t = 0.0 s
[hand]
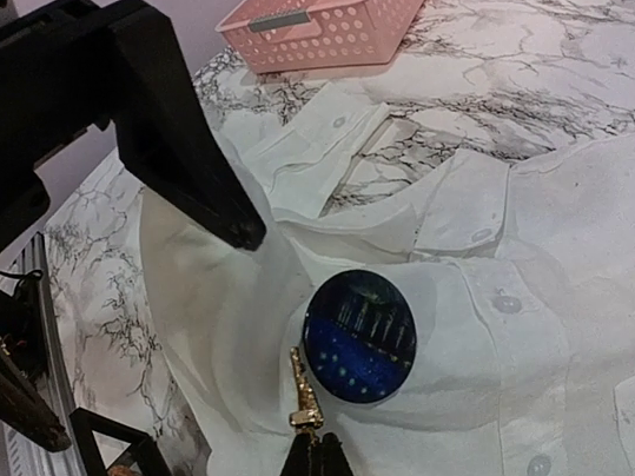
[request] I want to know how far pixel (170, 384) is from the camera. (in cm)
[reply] 27.5 centimeters
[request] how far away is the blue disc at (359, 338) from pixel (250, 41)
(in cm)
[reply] 40.6 centimeters
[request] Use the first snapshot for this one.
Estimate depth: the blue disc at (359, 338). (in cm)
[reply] 12.3 centimeters
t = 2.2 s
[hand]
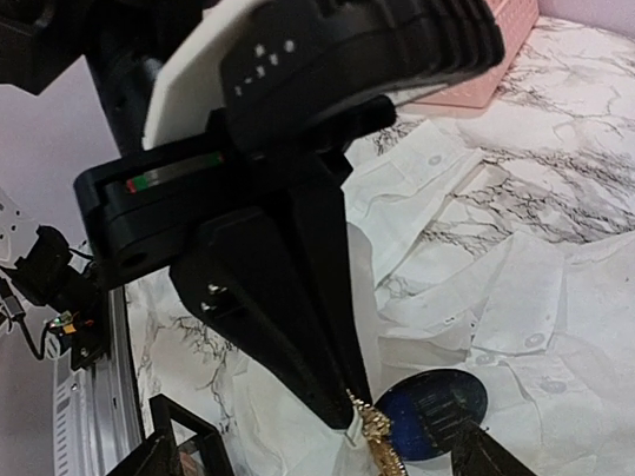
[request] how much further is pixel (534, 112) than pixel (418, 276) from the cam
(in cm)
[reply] 5.9 centimeters
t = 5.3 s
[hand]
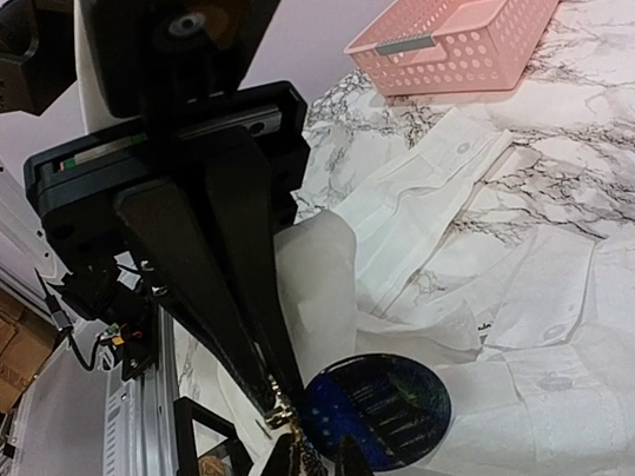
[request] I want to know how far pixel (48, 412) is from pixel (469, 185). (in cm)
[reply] 74.5 centimeters
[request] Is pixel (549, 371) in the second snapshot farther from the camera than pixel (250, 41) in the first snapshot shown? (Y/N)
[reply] N
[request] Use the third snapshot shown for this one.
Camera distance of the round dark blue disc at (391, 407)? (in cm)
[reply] 10.5 centimeters
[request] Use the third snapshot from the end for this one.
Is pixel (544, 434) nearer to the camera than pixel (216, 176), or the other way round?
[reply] Pixel (216, 176)
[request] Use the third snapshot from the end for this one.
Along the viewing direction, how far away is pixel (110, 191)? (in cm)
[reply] 49.0 centimeters
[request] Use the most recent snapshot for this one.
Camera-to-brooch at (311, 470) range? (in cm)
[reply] 9.7 centimeters
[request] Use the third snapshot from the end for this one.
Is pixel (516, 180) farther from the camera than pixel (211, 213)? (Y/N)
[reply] Y
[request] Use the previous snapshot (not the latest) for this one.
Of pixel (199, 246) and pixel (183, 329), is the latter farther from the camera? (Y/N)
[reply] Y
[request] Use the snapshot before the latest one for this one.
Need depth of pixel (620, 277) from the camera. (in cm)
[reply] 21.4 centimeters
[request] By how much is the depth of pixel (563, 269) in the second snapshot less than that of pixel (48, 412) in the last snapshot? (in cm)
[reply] 32.0 centimeters
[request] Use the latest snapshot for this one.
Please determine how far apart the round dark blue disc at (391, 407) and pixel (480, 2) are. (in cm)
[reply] 64.6 centimeters
